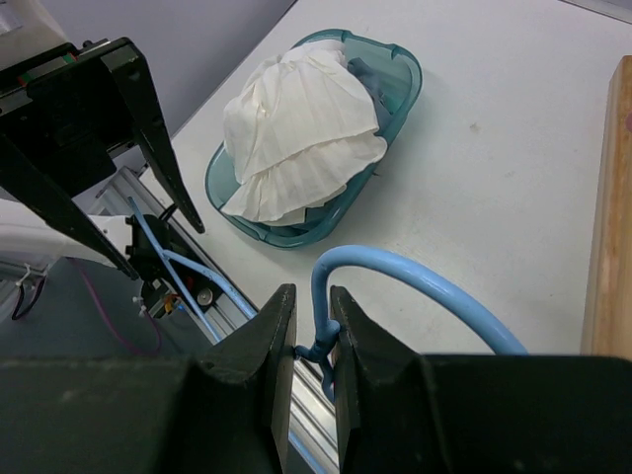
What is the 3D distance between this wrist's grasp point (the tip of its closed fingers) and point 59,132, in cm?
18.1

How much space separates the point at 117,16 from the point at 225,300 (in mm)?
514

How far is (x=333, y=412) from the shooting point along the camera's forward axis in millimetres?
541

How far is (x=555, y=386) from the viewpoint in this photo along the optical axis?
0.03 metres

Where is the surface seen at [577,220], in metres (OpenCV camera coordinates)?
(0.353, -0.020, 0.517)

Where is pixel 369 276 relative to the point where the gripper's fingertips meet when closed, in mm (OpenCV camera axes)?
(86, 43, 434)

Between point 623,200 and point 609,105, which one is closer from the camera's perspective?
point 623,200

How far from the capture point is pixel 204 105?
2.678 feet

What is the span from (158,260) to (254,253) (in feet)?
0.50

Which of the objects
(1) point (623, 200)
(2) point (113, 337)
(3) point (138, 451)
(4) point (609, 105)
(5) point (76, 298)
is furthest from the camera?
(5) point (76, 298)

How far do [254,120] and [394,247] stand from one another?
0.28m

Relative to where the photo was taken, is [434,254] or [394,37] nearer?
[434,254]

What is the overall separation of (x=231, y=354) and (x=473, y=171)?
1.899 ft

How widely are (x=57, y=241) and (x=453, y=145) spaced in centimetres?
57.4

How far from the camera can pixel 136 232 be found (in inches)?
22.24

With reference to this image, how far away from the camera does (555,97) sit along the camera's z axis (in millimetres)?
579

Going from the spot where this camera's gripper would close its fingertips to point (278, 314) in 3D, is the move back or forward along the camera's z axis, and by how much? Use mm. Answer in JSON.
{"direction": "back", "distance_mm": 44}

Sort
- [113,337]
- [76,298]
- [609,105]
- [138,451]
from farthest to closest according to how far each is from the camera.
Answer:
[76,298]
[113,337]
[609,105]
[138,451]

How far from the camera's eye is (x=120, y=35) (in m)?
0.67

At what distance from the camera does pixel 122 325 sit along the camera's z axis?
0.70 metres

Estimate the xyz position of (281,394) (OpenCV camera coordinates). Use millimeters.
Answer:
(-7, 36, 87)

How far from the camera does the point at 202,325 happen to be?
650 mm

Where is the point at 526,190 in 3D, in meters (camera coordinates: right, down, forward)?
(0.303, -0.065, 0.550)

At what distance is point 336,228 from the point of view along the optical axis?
625 millimetres

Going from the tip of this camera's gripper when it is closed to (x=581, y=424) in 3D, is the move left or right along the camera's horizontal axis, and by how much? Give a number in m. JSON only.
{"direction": "right", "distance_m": 0.023}

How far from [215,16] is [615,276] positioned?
800 mm
